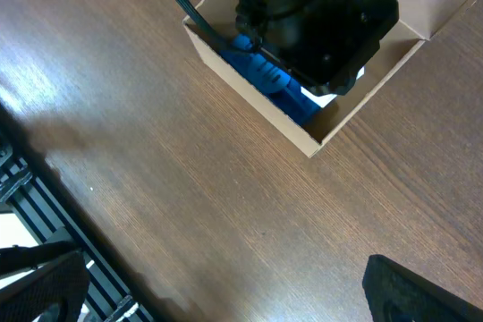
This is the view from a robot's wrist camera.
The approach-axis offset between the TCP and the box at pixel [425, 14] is 8.9 in.
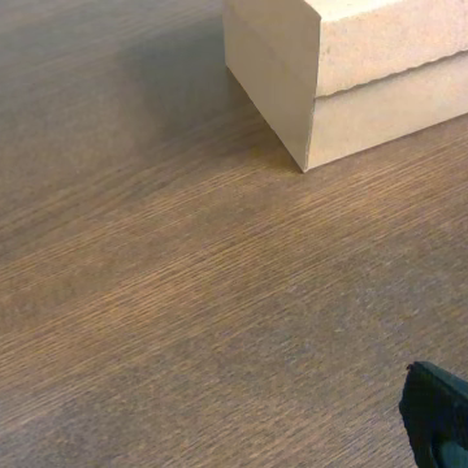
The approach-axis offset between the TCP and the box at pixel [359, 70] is 6.1 in.
